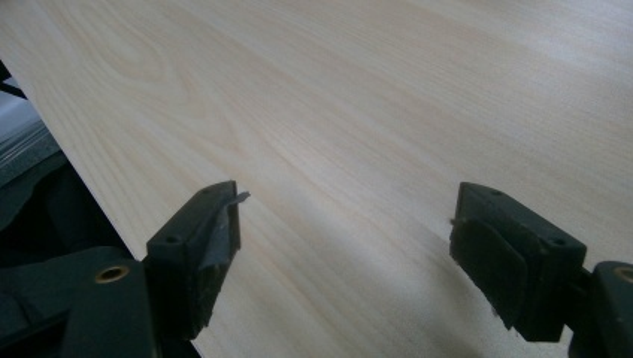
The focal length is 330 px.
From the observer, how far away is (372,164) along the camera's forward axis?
0.448 ft

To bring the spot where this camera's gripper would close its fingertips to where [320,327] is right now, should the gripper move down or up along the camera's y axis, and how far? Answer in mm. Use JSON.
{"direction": "down", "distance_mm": 44}

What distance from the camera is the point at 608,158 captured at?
12.1 centimetres

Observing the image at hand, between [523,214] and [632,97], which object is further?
[632,97]

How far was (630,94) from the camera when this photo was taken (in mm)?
131

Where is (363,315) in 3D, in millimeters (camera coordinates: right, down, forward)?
(16, 47, 110)

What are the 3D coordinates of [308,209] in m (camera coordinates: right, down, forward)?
(-0.003, 0.013, 0.132)

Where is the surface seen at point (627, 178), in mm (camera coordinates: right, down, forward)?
(112, 0, 116)

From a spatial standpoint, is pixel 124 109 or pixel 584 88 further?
pixel 124 109

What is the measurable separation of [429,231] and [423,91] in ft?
0.221

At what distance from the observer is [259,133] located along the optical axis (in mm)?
155

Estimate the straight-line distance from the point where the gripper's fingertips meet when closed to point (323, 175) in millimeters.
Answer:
28

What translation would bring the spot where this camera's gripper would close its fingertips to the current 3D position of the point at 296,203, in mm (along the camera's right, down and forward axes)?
(-17, 4, 22)

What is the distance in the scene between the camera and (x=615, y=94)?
132mm

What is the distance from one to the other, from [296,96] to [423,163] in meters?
0.070

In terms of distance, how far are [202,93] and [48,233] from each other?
19.6 centimetres

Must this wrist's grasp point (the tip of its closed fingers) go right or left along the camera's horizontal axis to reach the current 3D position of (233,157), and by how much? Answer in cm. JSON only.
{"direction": "left", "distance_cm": 4.7}

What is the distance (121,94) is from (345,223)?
0.151m

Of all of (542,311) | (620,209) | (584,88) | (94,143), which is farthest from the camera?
(94,143)

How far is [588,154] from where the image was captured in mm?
123

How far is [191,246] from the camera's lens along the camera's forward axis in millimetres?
65

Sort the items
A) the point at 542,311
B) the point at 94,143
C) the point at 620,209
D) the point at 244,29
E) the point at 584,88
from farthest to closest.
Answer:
the point at 244,29 > the point at 94,143 > the point at 584,88 > the point at 620,209 > the point at 542,311

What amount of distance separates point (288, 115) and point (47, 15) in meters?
0.227

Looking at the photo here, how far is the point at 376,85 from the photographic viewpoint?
0.156 metres

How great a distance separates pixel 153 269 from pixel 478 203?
0.076 m

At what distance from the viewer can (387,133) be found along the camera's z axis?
0.142 meters

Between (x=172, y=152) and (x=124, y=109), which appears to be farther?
(x=124, y=109)
